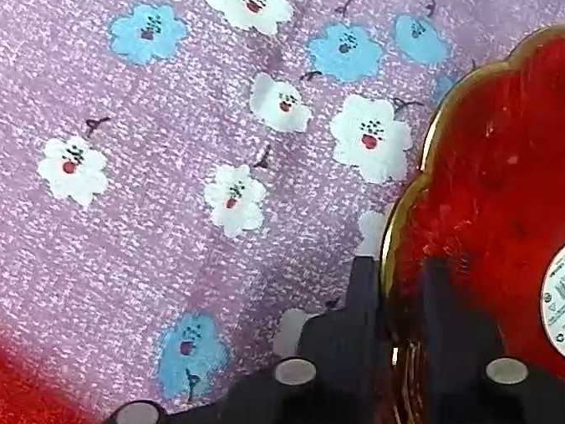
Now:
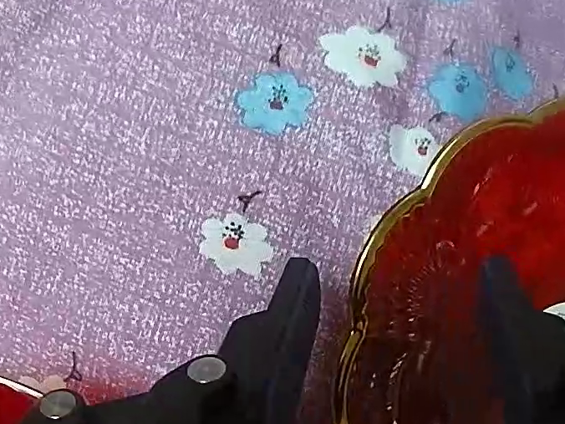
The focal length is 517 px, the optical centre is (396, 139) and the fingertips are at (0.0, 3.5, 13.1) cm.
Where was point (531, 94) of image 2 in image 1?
[446, 62]
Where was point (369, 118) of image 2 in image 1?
[235, 60]
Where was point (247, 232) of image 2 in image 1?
[86, 159]
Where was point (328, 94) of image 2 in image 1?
[201, 30]
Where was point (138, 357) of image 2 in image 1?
out of view
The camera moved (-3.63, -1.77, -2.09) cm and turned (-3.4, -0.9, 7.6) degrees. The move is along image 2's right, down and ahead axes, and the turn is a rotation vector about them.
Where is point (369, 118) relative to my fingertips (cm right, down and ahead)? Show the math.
Same point in image 1: (235, 60)
Lens distortion: small
Corrected for the turn = (235, 60) rotated by (3.4, 0.9, -7.6) degrees = (231, 51)
Parallax in x = 231 - 369 = -138 px
Pixels from centre = 231 - 396 = -165 px
Depth = (focal length · move right - pixels from centre · move ahead) / parallax = (517 · (-3.63) - (-165) · (-2.09)) / (-138) = (-1876.71 - 344.85) / (-138) = -2221.56 / (-138) = 16.1 cm
Right of the camera = (x - centre x) · depth / focal length = (369 - 396) · 16.1 / 517 = -0.8 cm
Down from the camera = (y - centre y) · depth / focal length = (118 - 139) · 16.1 / 517 = -0.7 cm
Offset = (right, down, depth) - fingertips = (-0.8, -0.7, 16.1) - (0.0, 3.5, 13.1) = (-0.8, -4.2, 3.0) cm
Between the fingers? no
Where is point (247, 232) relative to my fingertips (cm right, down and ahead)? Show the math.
Same point in image 1: (86, 159)
Lens distortion: too large to triangulate
Depth by eye ≈ 14.0 cm
Right of the camera ≈ -4.2 cm
Down from the camera ≈ 2.6 cm
Offset = (right, down, depth) - fingertips = (-4.2, 2.6, 14.0) - (0.0, 3.5, 13.1) = (-4.2, -0.9, 0.9) cm
Between the fingers? maybe
